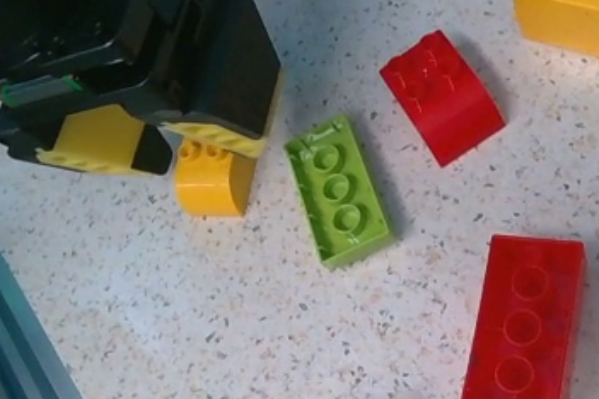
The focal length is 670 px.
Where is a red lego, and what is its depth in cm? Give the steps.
Pixel: (430, 80)
Opposite edges: (411, 48), (474, 145)
Apparent span = √((474 − 411)² + (145 − 48)²) = 116 px
True span ≈ 4.9 cm
Distance from the camera = focal length × true span / apparent span = 670 × 4.9 / 116 = 28.3 cm
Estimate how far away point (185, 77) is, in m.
0.233
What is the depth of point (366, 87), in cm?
31.0
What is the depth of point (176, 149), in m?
0.341
